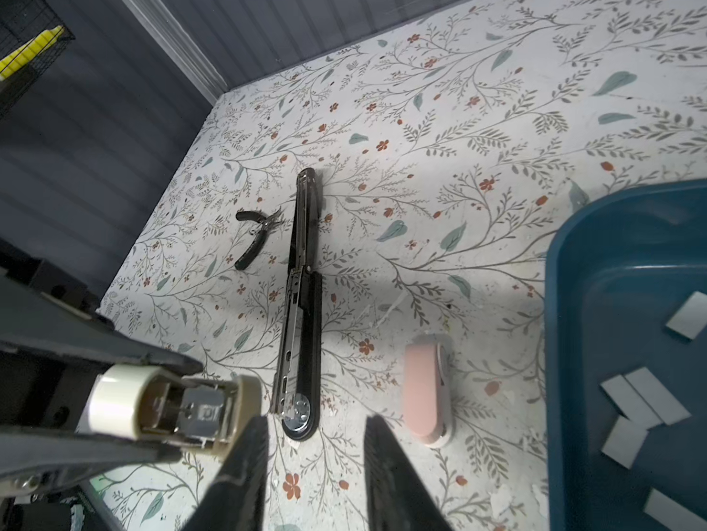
The distance separating the bench seen at (494, 134) and the black stapler seen at (301, 318) is roughly 26 cm.
When the black stapler seen at (301, 318) and the pink stapler seen at (423, 387) are compared by camera distance, the farther is the black stapler.
Compared with the spot at pixel (691, 401), the spot at pixel (690, 69) is farther from the lens by 8 cm.
The depth of the bench seen at (494, 134) is 34 cm.
The camera's distance to the spot at pixel (245, 216) is greater than its distance to the spot at pixel (642, 126) by 17 cm.
The scene depth at the spot at pixel (499, 190) is 31 cm.
As the crow flies, the spot at pixel (691, 401) to the pink stapler seen at (423, 387) is 14 cm.
The spot at pixel (284, 278) has a depth from the camera of 38 cm.
